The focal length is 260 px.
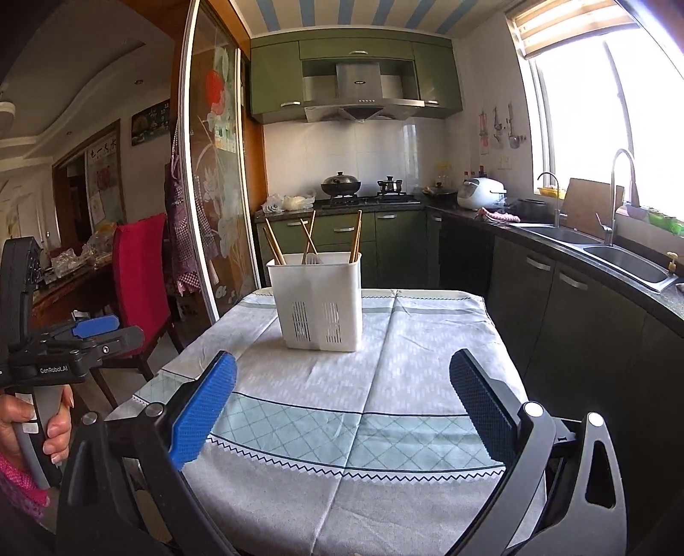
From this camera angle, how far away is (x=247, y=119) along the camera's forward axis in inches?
66.44

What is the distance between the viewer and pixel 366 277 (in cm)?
203.8

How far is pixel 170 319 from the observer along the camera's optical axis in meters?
1.273

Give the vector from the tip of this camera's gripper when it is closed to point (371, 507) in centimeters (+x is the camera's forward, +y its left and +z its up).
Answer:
(5.5, -3.0, -18.0)

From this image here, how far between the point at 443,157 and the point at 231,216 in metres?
1.987

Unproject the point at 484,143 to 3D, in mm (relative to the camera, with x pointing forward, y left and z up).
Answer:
(1639, -1140, 1096)

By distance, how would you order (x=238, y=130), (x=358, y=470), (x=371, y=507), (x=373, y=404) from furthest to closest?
(x=238, y=130), (x=373, y=404), (x=358, y=470), (x=371, y=507)

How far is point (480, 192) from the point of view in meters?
1.391

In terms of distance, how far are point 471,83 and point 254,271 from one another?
2349mm

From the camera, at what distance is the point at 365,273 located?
202.3cm

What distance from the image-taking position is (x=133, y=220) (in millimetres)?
2222

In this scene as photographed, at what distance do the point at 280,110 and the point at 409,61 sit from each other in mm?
1157

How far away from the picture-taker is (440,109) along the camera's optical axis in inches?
68.67

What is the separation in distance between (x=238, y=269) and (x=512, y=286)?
145.7 centimetres

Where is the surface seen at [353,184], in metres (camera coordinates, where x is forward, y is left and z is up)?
(1.941, -0.107, 0.757)

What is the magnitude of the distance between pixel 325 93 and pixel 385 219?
1.329m

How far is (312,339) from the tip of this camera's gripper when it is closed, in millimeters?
317

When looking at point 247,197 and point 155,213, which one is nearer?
point 247,197

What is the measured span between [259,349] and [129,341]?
316 millimetres

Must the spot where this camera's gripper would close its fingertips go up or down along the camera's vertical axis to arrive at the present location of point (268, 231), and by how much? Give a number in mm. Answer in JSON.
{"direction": "up", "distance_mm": 123}

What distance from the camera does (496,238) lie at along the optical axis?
101.4cm

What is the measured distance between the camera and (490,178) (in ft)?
5.474

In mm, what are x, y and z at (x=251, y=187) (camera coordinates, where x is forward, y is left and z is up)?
(1883, 688, 736)

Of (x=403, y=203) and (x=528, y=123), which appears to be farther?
(x=403, y=203)

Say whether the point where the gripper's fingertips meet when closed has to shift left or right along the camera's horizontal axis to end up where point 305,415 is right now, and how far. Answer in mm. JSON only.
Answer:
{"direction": "left", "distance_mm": 47}

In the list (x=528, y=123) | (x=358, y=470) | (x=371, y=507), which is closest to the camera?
(x=371, y=507)

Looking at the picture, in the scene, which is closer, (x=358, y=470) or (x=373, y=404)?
(x=358, y=470)
